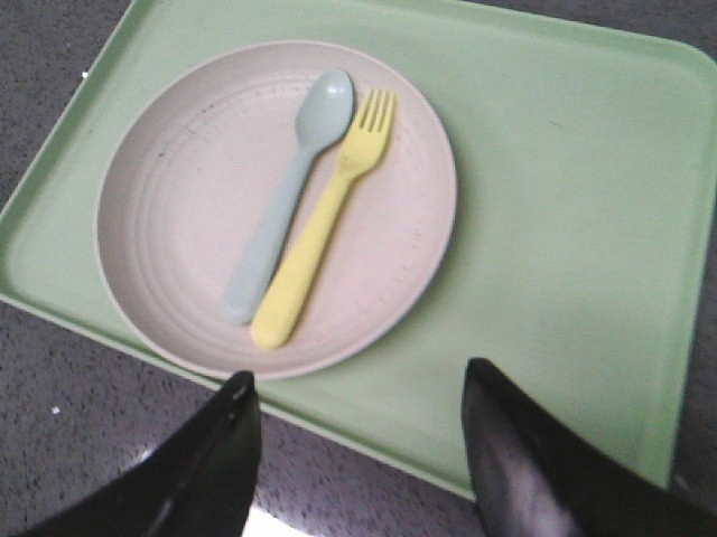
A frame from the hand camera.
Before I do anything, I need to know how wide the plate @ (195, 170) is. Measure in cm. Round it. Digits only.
20

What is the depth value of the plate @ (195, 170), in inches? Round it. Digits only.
13

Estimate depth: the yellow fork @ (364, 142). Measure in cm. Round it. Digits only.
33

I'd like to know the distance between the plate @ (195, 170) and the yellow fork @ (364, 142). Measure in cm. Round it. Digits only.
11

